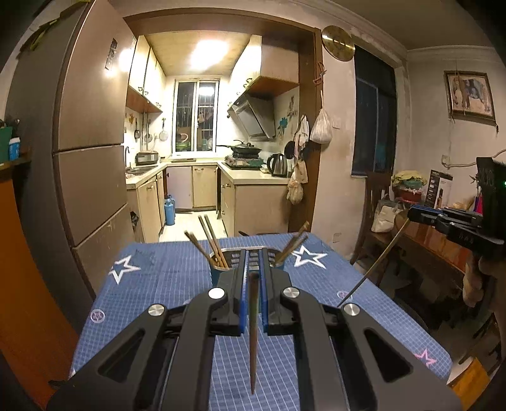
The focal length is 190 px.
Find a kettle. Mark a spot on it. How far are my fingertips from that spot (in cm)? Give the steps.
Where the fingertips would meet: pixel (253, 259), depth ≈ 13.1 cm
Kettle: pixel (276, 163), depth ≈ 173.0 cm
Forward = object depth - fingertip depth = 173.0 - 13.1 = 159.9 cm
Right of the fingertips ≈ 20.9 cm
Down from the fingertips ≈ -45.3 cm
Distance = √(forward² + right² + down²) = √(159.9² + 20.9² + (-45.3)²) = 167.5 cm
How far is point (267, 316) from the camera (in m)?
0.068
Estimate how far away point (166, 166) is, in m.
2.620
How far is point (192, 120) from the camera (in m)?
3.079
